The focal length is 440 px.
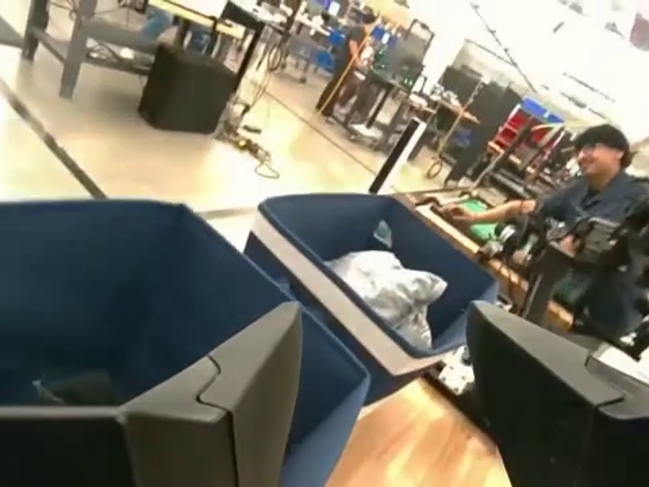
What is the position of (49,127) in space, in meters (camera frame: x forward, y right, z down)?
(2.723, -1.661, -0.699)

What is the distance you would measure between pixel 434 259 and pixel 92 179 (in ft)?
7.557

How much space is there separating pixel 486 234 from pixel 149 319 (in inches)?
70.12

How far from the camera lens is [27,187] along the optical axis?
2.177m

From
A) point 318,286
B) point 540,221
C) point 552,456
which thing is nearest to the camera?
point 552,456

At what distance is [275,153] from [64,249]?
4.011m

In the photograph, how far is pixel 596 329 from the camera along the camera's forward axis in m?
1.685

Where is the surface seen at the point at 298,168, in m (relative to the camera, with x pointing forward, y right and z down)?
(4.242, -0.249, -0.721)

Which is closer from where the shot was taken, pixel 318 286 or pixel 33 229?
pixel 33 229

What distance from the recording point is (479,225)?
206.5cm

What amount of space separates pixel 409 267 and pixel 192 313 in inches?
18.51

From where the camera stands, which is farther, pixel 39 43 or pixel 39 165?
pixel 39 43

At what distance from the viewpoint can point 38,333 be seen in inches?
15.88

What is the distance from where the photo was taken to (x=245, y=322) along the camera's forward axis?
1.396 ft

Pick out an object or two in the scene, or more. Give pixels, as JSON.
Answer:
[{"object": "person", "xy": [595, 190]}]

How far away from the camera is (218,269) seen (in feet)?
1.433

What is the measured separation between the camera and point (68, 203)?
370 millimetres

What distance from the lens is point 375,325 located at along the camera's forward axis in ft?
1.502
